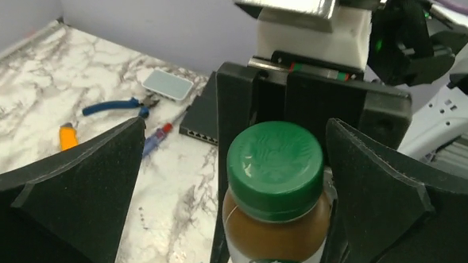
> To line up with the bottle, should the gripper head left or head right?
right
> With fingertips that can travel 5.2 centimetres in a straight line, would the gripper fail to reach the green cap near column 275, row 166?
no
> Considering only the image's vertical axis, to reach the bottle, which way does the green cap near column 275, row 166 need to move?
down
